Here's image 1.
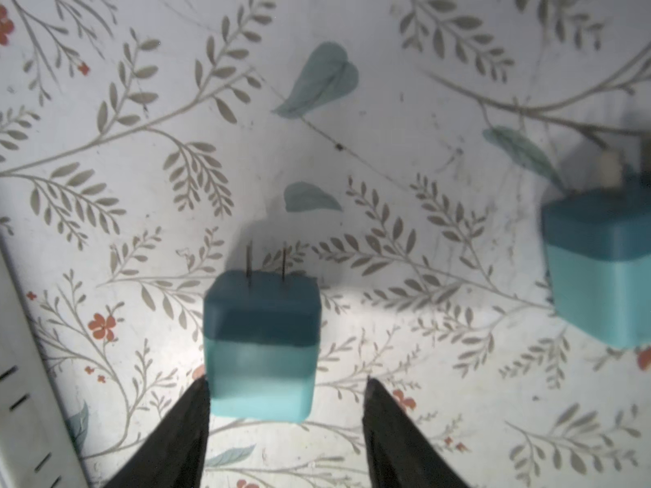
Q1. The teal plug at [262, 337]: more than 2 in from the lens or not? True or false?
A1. True

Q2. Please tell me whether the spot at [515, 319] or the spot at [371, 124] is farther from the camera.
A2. The spot at [515, 319]

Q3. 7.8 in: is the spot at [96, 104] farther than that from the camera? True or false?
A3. False

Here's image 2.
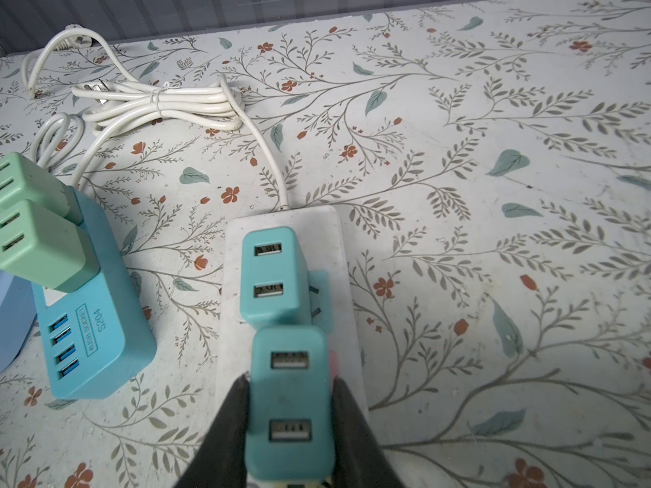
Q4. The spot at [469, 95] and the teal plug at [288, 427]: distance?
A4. 10.9 in

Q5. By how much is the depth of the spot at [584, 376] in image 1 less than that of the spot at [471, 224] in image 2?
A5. 2.5 in

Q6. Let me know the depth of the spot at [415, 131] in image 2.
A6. 9.5 in

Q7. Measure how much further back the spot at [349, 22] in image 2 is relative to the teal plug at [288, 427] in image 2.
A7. 9.2 in

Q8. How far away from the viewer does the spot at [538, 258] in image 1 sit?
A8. 4.9 in

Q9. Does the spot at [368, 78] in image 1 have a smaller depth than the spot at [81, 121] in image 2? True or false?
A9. True

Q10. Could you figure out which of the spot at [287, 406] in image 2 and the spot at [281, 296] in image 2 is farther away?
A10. The spot at [281, 296] in image 2

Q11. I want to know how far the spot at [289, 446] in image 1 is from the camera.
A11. 5.3 in

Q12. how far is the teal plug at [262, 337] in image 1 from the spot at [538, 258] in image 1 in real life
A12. 4.5 in

